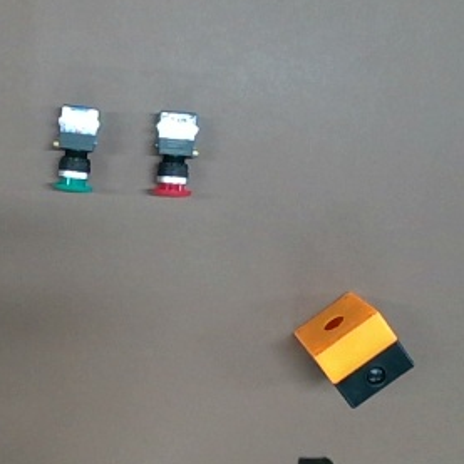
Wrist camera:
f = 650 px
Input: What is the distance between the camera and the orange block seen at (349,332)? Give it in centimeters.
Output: Approximately 59.2 cm
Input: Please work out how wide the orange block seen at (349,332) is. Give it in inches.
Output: Approximately 2.7 in
